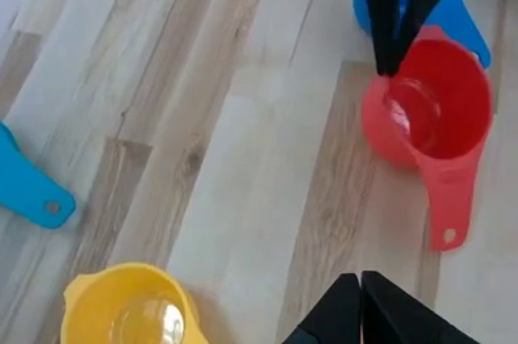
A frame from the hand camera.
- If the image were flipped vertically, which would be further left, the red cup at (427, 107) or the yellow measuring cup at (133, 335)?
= the yellow measuring cup
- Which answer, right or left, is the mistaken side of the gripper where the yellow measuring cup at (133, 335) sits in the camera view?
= right
